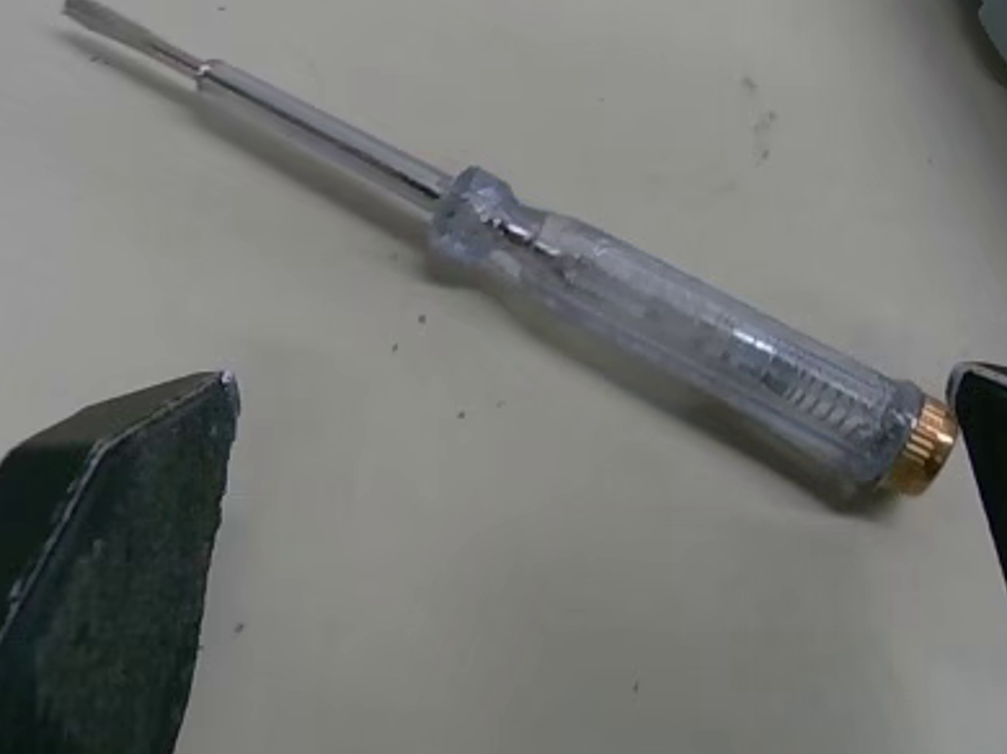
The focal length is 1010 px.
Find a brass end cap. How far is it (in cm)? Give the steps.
Location: (933, 435)
Endpoints: (905, 494), (946, 408)
Span in pixels = sqrt((946 - 905)^2 + (494 - 408)^2) = 95 px
Real span ≈ 1.2 cm
Depth = focal length * real span / span in pixels = 1010 * 1.2 / 95 = 12.8 cm
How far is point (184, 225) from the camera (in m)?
0.132
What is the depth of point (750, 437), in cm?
12.6
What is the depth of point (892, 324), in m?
0.132
